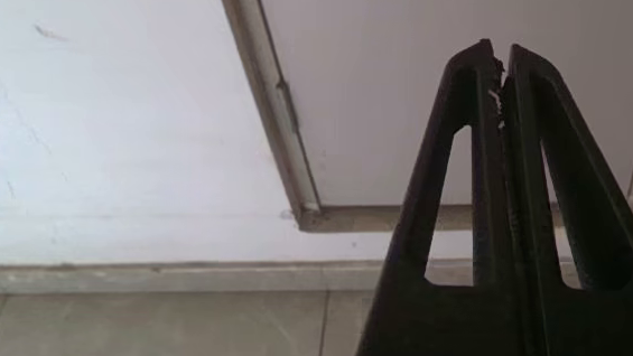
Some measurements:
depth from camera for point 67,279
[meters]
Approximately 1.424 m.
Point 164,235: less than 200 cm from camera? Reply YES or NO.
YES
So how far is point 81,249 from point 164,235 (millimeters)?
Estimated: 163 mm.
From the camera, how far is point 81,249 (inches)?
Roughly 53.6 in.
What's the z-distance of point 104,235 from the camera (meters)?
About 1.318 m.
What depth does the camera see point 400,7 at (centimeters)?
It's roughly 87.4 cm from the lens.
